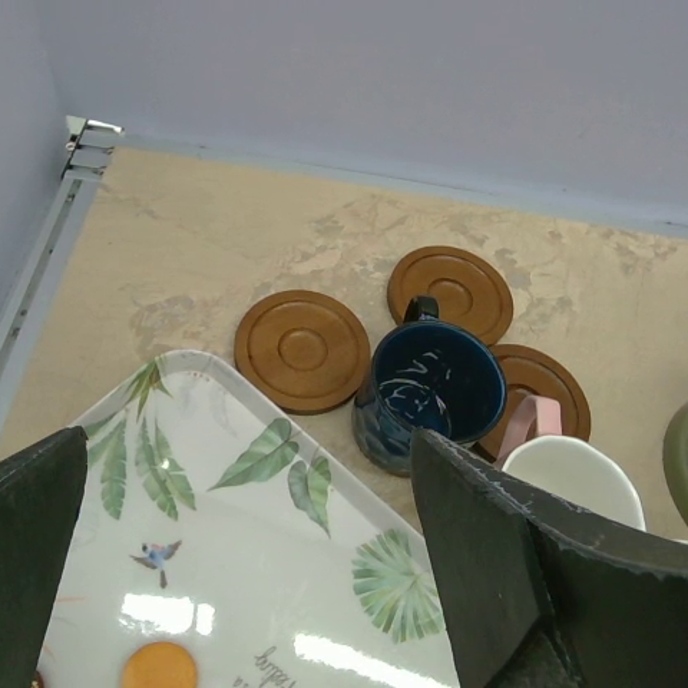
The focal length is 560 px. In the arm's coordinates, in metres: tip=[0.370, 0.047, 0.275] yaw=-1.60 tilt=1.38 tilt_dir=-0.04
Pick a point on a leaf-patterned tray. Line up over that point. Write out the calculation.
Leaf-patterned tray: at (228, 543)
Where the gripper would land: (234, 582)
Gap right in the picture: about -0.005 m
Gap up in the picture: about 0.025 m
Picture right, in the arm's axes = (cos(yaw), sin(yaw)) = (cos(-1.60), sin(-1.60)) = (-0.029, -1.000)
Picture up, in the arm's axes = (-sin(yaw), cos(yaw)) = (1.000, -0.029)
Move = gap right * picture right + gap up * picture up = -0.005 * (-0.029, -1.000) + 0.025 * (1.000, -0.029) = (0.025, 0.004) m
Target = tip + move = (0.370, 0.047) + (0.025, 0.004) = (0.395, 0.051) m
Length of the move = sqrt(0.025^2 + 0.004^2) = 0.025 m
Lined up before the move (within 0.02 m)? 0.025 >= 0.02, so no
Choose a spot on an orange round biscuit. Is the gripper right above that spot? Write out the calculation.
Orange round biscuit: at (161, 665)
Where the gripper would land: (234, 582)
Gap right in the picture: about -0.043 m
Gap up in the picture: about -0.048 m
Picture right, in the arm's axes = (cos(yaw), sin(yaw)) = (cos(-1.60), sin(-1.60)) = (-0.029, -1.000)
Picture up, in the arm's axes = (-sin(yaw), cos(yaw)) = (1.000, -0.029)
Move = gap right * picture right + gap up * picture up = -0.043 * (-0.029, -1.000) + (-0.048) * (1.000, -0.029) = (-0.047, 0.044) m
Target = tip + move = (0.370, 0.047) + (-0.047, 0.044) = (0.323, 0.091) m
Length of the move = sqrt((-0.047)^2 + 0.044^2) = 0.064 m
Lined up (within 0.02 m)? 0.064 >= 0.02, so no
